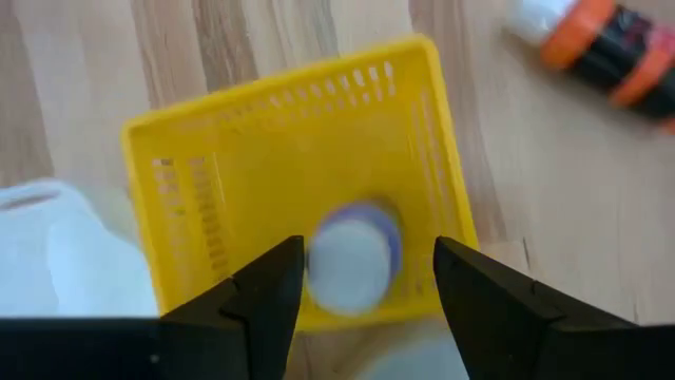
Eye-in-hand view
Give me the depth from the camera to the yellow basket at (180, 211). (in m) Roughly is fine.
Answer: 0.19m
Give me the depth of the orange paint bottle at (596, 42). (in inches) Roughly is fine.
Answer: 6in
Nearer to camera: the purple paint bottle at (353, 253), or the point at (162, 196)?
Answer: The purple paint bottle at (353, 253)
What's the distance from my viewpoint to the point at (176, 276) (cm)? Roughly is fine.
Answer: 18cm
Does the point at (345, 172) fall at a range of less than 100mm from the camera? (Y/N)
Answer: N
